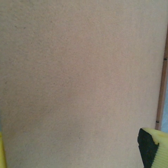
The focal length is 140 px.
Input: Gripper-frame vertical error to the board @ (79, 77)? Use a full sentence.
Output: To bring the jaws onto the board @ (79, 77) vertically in the wrist view, the gripper should travel 0.9 inches up.
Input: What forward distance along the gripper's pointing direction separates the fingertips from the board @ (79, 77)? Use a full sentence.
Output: The gripper's remaining advance to be level with the board @ (79, 77) is 1.8 inches.
